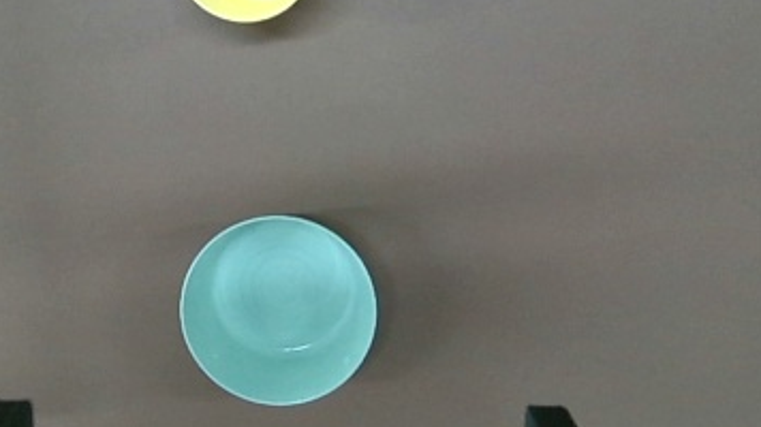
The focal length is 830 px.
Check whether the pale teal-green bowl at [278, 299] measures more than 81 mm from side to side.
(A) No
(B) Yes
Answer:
(B)
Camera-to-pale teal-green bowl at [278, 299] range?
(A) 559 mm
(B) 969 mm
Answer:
(A)
